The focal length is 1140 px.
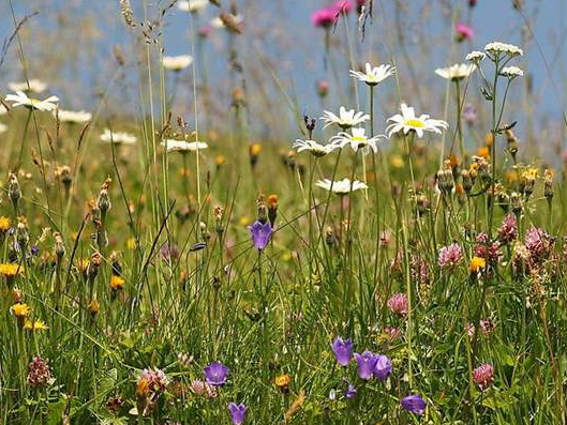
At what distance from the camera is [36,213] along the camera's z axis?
13.9ft

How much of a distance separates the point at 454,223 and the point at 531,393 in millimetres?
493

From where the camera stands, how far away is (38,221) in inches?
161

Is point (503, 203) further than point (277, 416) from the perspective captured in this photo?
Yes

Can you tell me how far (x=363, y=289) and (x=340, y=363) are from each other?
0.55m

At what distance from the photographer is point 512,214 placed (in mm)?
2326

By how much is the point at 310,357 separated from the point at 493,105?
60 cm

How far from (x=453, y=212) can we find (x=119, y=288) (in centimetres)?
75

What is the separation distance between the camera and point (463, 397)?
6.79 feet

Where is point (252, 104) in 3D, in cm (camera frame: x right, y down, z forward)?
(-18, -61, 648)

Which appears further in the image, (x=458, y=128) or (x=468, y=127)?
(x=468, y=127)

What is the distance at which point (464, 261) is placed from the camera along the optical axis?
2.32 metres

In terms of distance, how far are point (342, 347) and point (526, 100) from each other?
2647 mm

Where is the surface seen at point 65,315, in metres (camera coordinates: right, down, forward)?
(-0.43, 0.20, 2.26)

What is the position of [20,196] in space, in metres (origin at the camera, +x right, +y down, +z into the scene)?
(-0.50, -0.03, 2.20)

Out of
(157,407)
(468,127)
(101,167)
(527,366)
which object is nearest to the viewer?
(157,407)

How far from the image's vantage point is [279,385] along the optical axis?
193 cm

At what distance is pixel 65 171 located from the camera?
261cm

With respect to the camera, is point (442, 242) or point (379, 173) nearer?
point (442, 242)

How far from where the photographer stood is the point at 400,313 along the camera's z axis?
2246 mm

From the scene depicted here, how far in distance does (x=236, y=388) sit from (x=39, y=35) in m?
5.96

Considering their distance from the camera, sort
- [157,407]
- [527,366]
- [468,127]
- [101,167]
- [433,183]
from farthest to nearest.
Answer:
1. [101,167]
2. [468,127]
3. [433,183]
4. [527,366]
5. [157,407]

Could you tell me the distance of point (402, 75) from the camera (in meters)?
5.73
